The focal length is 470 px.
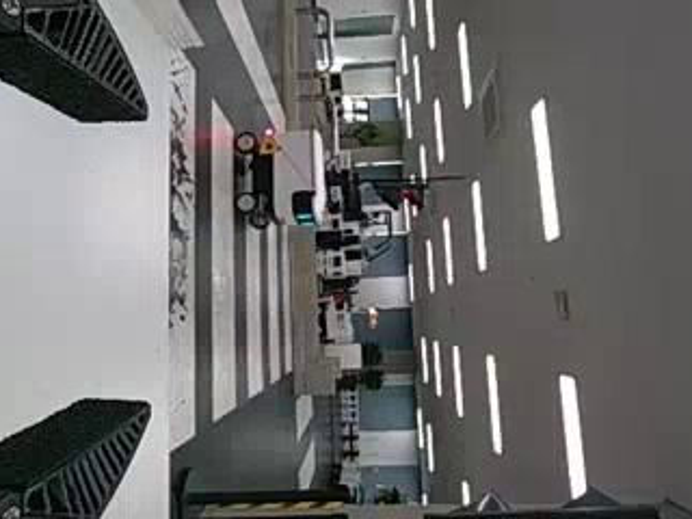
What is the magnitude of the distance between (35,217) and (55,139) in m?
0.078

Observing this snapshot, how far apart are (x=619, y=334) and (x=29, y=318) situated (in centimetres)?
354.0

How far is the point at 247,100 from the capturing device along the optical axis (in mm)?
4410

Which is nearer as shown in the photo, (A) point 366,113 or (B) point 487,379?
(B) point 487,379

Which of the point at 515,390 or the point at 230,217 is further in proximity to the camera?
the point at 515,390

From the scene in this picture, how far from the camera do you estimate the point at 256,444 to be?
4100 millimetres

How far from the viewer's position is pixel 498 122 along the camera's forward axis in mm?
5584

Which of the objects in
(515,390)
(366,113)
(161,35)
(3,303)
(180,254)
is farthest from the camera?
(366,113)

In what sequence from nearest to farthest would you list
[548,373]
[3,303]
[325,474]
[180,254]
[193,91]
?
[3,303]
[180,254]
[193,91]
[548,373]
[325,474]

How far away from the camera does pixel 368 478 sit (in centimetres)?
1179.7

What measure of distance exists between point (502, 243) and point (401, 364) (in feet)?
21.831

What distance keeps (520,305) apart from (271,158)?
3131 millimetres

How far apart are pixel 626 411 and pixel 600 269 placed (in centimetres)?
97.1

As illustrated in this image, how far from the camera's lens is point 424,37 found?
32.715 feet

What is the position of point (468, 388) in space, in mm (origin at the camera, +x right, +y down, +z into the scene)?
(1995, 2117, 7812)

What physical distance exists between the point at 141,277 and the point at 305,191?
3.280 m

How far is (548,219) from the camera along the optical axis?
166.40 inches

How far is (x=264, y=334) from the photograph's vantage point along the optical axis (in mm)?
4641

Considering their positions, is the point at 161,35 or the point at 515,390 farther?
the point at 515,390

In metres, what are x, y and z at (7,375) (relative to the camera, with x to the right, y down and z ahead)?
(-0.247, 0.084, 0.329)

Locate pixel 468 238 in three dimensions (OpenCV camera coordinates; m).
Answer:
(1.901, -0.323, 7.452)

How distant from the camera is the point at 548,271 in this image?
4363 mm

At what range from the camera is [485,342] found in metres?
6.648
